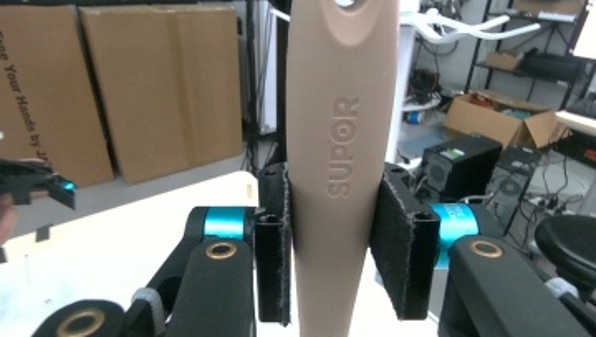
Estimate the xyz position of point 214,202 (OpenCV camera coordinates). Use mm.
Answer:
(-180, 73, 767)

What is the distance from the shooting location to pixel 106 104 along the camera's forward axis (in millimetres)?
1771

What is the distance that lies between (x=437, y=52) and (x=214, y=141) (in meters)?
2.314

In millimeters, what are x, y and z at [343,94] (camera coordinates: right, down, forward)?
(10, -16, 79)

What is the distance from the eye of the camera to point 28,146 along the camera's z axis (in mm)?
1712

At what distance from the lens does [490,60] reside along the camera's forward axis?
108.96 inches

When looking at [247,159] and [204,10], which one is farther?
[204,10]

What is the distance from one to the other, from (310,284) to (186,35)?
1976 millimetres

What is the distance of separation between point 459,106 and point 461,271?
275.0 centimetres

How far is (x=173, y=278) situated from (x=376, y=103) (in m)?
0.057

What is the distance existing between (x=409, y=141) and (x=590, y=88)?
4.229 feet

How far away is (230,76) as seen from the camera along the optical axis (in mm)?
2101

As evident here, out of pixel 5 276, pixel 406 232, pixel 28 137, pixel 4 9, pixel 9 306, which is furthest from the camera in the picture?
pixel 28 137

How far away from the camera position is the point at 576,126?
1.257m

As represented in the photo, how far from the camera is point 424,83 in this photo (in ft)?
10.475

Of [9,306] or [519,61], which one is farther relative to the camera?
[519,61]

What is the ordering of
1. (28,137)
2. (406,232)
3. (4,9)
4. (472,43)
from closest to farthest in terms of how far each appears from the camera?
(406,232) < (4,9) < (28,137) < (472,43)

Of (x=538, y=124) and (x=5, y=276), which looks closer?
(x=5, y=276)

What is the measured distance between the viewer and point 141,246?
62.6 centimetres

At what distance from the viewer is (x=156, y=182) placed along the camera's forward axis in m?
2.053

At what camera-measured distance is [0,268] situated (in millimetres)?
572

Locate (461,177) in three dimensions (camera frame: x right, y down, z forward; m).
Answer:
(0.741, 0.042, 1.643)

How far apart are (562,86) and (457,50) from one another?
0.889 meters
